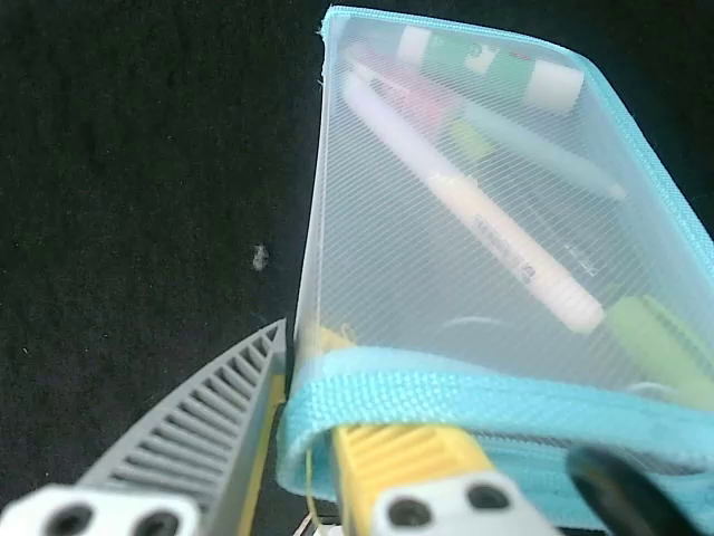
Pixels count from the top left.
How far is the spot at (234,93) from where the picture was taken (mm)? A rough figure will do. Number only.
261
how far away is the spot at (35,49) from the camera in this shot
[mm] A rough figure will do. Number only.
261
What's the camera's distance to the spot at (25,449) (mm)? A rough figure will do. Number only.
283
From where this photo was taken, how far away is the spot at (256,152) (mm)? A rough figure will do. Number only.
263
What's the distance from my viewpoint to the spot at (127,45) (mm)? A rough figure will do. Number only.
260
Tell me how far into the scene the spot at (285,498) sits, measured from the camera. [mm] A rough figure will do. Number only.
280
Check whether the distance from the camera to the spot at (98,30) exceeds 400 mm. Answer yes or no.
no
If I drew a straight line from the spot at (285,498) to the spot at (127,45), how long would it be (mm)? A rough figure will do. Number only.
253
